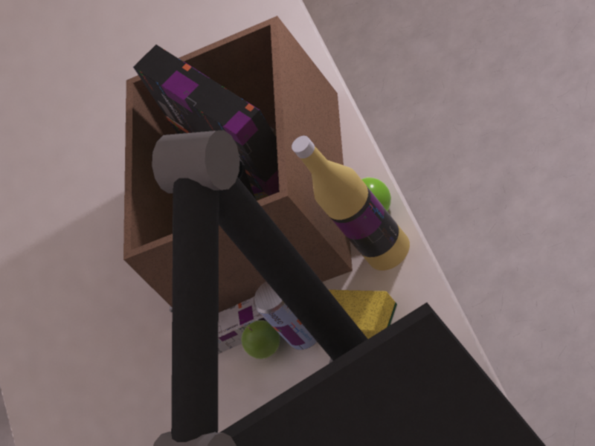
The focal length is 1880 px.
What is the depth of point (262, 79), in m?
3.26
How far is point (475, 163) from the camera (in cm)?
390.4
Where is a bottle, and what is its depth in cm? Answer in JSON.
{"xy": [354, 209], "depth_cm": 290.5}
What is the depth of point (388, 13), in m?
4.30
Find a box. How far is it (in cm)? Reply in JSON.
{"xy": [211, 111], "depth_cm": 300.4}
